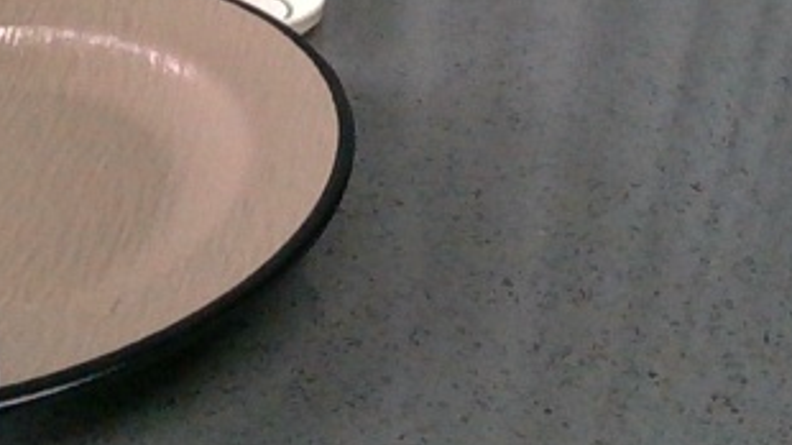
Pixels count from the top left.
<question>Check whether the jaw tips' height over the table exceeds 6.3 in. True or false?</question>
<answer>false</answer>
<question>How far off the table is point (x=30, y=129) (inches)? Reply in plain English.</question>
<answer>It's 0.8 in up.</answer>
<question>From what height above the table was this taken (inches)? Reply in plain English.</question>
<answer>It's 7.7 in up.</answer>
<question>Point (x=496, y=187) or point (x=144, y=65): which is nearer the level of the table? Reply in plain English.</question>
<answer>Point (x=496, y=187) is lower.</answer>
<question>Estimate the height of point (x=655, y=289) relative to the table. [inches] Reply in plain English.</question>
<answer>Its height is 0.0 in.</answer>
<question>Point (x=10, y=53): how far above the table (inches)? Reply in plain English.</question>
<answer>Its height is 1.3 in.</answer>
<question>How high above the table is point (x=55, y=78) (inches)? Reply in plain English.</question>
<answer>Its height is 1.1 in.</answer>
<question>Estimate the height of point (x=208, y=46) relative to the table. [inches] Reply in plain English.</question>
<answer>It's 1.7 in up.</answer>
